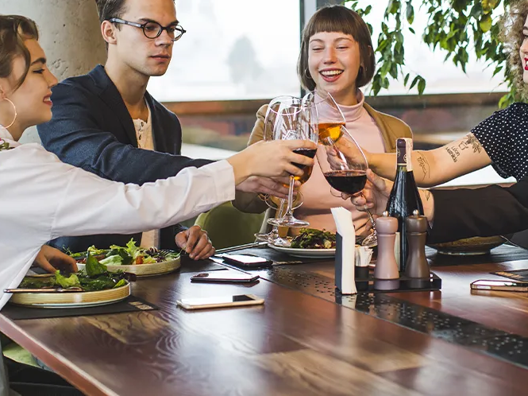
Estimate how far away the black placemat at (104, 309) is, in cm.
186.3
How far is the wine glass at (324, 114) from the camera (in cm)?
220.1
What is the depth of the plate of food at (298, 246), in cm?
254.9
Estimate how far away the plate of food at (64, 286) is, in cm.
193.2
